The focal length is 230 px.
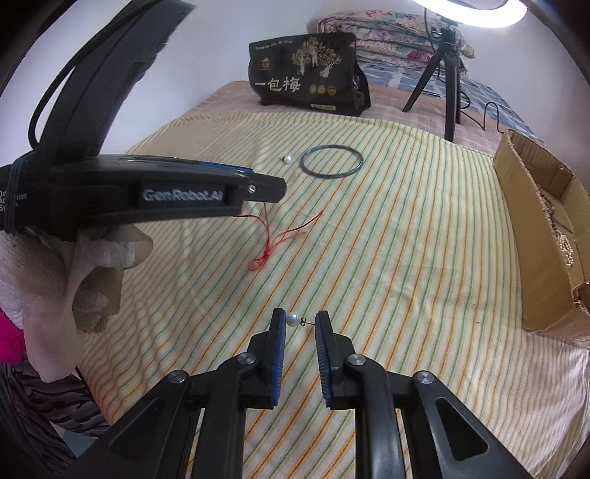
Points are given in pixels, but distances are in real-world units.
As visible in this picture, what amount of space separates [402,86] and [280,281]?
0.685 m

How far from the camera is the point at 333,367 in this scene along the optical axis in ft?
0.241

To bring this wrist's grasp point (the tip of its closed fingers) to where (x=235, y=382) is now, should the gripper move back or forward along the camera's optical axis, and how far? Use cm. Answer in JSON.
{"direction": "back", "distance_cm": 6.7}

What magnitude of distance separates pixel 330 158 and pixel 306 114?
0.141 metres

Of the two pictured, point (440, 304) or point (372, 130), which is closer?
point (440, 304)

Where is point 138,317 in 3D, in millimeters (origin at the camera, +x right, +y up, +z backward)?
(-143, -56, -164)

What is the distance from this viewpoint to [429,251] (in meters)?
0.159

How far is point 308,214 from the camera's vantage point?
7.69 inches

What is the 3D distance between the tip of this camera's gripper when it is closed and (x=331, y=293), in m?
0.035

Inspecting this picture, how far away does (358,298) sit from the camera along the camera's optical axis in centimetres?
14.9

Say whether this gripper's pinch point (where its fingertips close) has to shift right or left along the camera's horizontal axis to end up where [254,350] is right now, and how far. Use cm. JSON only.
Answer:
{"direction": "left", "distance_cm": 1.8}

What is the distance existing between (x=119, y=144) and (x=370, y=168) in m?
0.510

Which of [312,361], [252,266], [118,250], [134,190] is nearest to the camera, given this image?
[134,190]

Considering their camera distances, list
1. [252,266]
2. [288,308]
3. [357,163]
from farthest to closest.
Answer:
[357,163]
[252,266]
[288,308]

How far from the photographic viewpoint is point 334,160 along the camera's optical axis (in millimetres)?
238

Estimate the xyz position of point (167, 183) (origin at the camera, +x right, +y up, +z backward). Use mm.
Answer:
(-42, 24, -62)

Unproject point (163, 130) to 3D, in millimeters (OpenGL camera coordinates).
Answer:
(-299, 284, -390)

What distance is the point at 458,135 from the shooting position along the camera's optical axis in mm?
266

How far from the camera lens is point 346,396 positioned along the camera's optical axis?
0.204 feet

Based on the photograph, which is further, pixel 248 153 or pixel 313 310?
pixel 248 153

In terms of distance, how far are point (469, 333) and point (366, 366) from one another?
109 millimetres

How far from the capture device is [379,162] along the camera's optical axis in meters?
0.228

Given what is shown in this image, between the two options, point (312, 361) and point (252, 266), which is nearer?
point (312, 361)

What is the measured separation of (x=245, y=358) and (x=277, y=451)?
86 mm

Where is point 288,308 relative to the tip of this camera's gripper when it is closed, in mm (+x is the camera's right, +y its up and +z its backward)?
(-7, 1, -24)

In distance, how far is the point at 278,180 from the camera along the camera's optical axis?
0.155 metres

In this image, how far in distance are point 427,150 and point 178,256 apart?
315 millimetres
